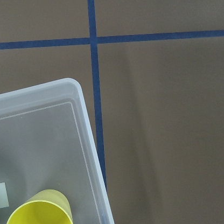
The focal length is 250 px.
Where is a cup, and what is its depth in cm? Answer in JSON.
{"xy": [39, 223], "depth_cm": 35.0}
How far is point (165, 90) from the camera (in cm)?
36.4
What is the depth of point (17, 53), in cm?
36.1
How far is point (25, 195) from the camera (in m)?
0.36
